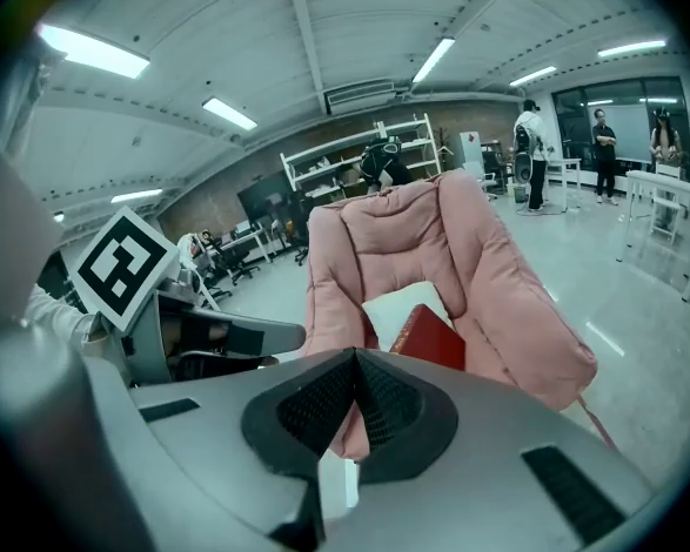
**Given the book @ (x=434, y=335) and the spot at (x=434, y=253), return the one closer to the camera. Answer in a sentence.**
Between the book @ (x=434, y=335) and the spot at (x=434, y=253), the one more in the foreground is the book @ (x=434, y=335).

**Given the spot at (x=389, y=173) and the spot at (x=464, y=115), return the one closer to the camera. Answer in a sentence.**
Between the spot at (x=389, y=173) and the spot at (x=464, y=115), the one more in the foreground is the spot at (x=389, y=173).

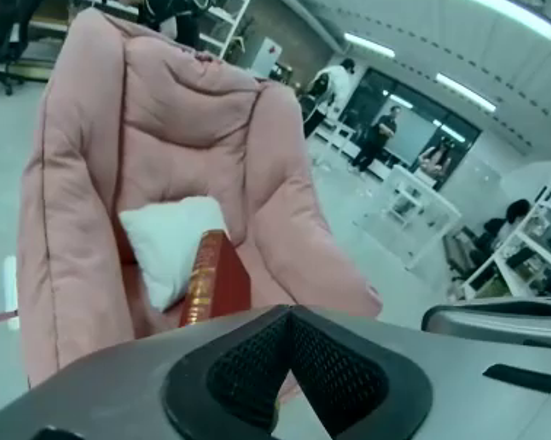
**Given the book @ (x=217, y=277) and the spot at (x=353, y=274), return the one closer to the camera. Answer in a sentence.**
Between the book @ (x=217, y=277) and the spot at (x=353, y=274), the one more in the foreground is the book @ (x=217, y=277).

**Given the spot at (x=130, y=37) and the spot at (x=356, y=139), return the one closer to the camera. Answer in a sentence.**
Between the spot at (x=130, y=37) and the spot at (x=356, y=139), the one more in the foreground is the spot at (x=130, y=37).

